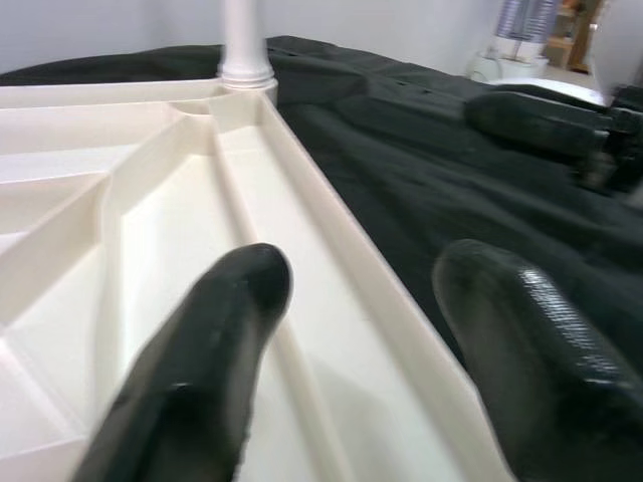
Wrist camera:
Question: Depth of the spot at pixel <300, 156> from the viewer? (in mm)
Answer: 236

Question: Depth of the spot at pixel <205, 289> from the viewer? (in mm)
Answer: 73

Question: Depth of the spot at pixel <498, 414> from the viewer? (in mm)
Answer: 69

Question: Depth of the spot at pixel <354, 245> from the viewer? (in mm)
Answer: 182

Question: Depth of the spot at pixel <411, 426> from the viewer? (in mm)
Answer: 126

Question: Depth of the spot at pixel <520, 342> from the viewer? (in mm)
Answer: 65

